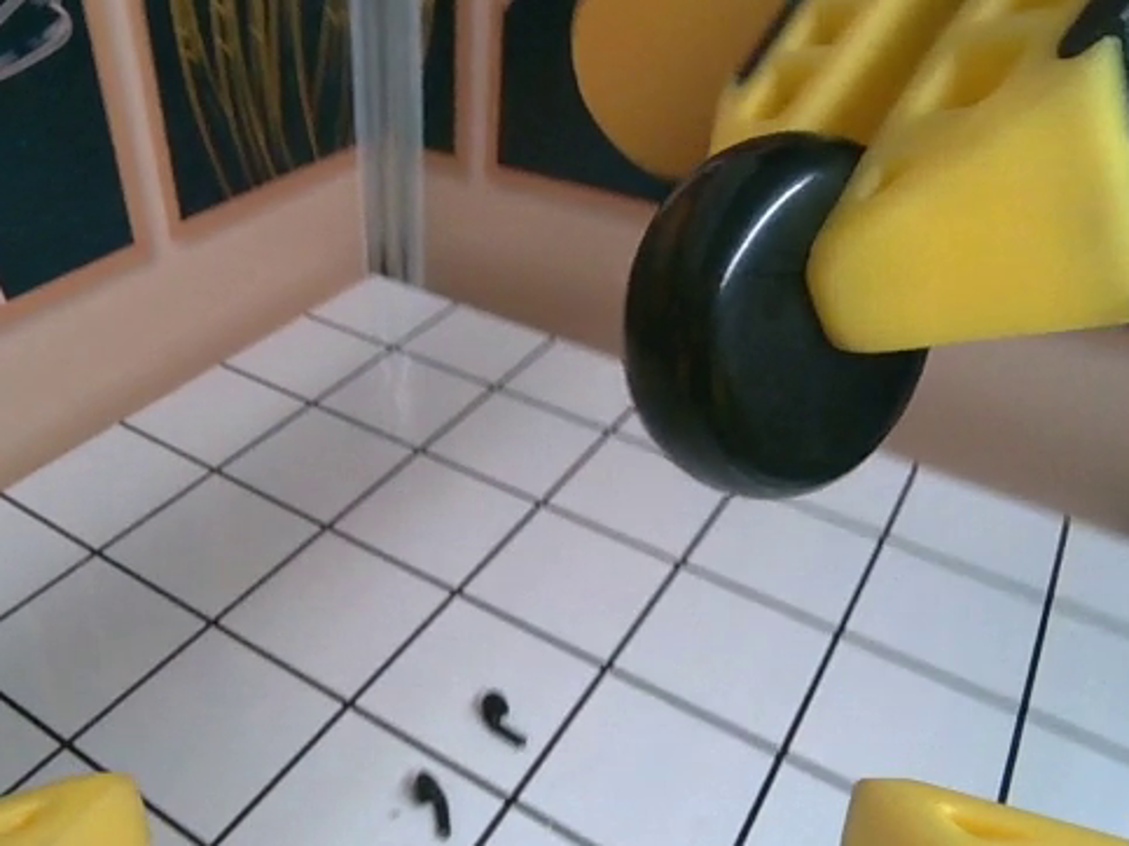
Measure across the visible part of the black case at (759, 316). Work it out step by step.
Physical size ≈ 4.6 cm
Endpoints: (709, 160), (815, 489)
Size in the image = sqrt((815 - 709)^2 + (489 - 160)^2) = 346 px
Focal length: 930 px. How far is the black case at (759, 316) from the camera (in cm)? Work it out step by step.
Distance from the camera = focal length * physical size / size in the image = 930 * 4.6 / 346 = 12.4 cm
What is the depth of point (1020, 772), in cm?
46.3
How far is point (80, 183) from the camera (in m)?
0.60
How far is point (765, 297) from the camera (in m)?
0.12
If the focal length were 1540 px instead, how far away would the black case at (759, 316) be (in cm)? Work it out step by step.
Distance from the camera = focal length * physical size / size in the image = 1540 * 4.6 / 346 = 20.5 cm
